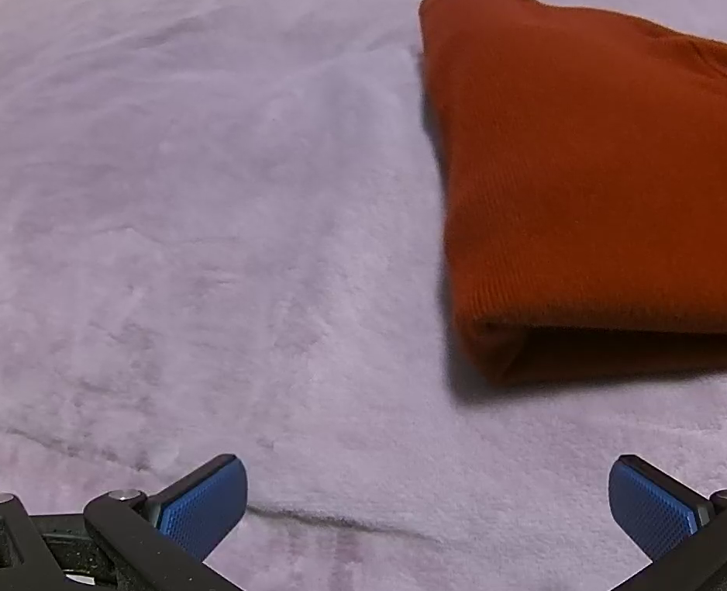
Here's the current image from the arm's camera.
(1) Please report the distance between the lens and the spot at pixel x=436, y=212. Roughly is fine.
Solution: In this image, the depth of the spot at pixel x=436, y=212 is roughly 29 centimeters.
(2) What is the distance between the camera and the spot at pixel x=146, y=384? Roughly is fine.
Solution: Looking through the camera, the spot at pixel x=146, y=384 is about 26 centimeters away.
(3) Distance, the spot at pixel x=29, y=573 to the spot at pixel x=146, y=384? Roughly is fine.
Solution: The direct distance between the spot at pixel x=29, y=573 and the spot at pixel x=146, y=384 works out to 20 centimeters.
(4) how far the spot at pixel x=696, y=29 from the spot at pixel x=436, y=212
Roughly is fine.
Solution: Between the spot at pixel x=696, y=29 and the spot at pixel x=436, y=212, the distance is 29 centimeters.
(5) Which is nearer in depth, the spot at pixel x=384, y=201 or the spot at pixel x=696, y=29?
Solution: Out of the spot at pixel x=384, y=201 and the spot at pixel x=696, y=29, closest to the camera is the spot at pixel x=384, y=201.
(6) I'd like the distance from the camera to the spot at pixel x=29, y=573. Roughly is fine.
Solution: The camera is separated from the spot at pixel x=29, y=573 by 7 centimeters.
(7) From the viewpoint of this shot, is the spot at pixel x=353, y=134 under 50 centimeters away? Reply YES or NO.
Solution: YES
